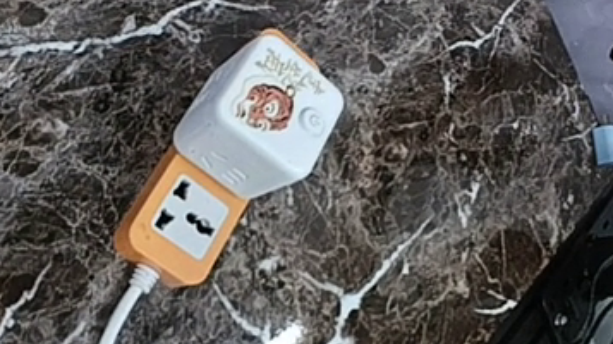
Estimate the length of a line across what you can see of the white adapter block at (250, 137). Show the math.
Physical size ≈ 7.7 cm
Opposite edges: (218, 181), (309, 58)
Size in the image = √((309 - 218)² + (181 - 58)²) = 153 px
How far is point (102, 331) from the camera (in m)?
0.29
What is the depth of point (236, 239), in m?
0.35
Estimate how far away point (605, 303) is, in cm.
59.8
